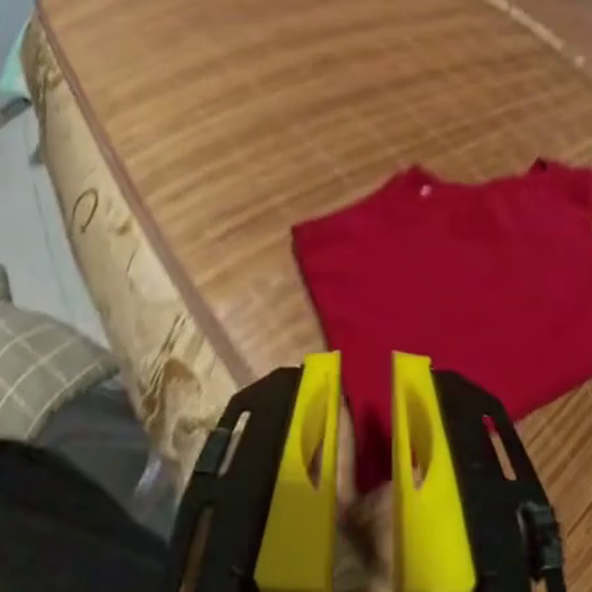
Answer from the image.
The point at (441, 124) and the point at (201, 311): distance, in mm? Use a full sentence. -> Measured in 3D, the distance from the point at (441, 124) to the point at (201, 311) is 356 millimetres.
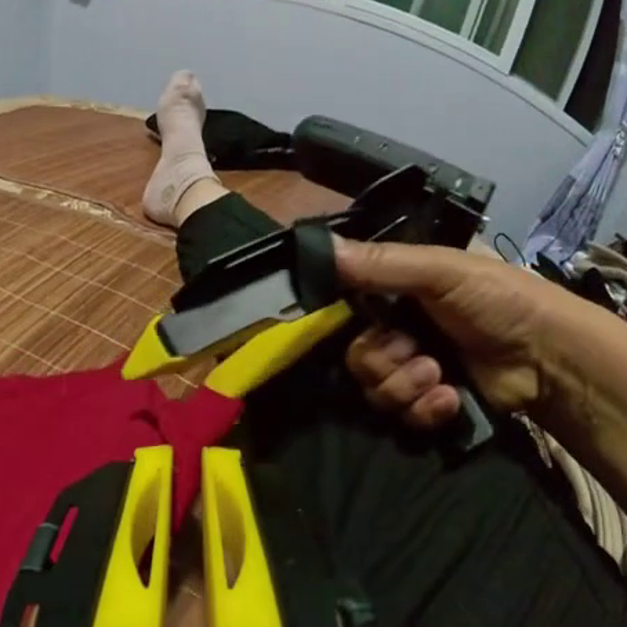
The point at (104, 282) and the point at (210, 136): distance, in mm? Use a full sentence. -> Measured in 3D, the distance from the point at (104, 282) to the point at (210, 136) is 617 millimetres.
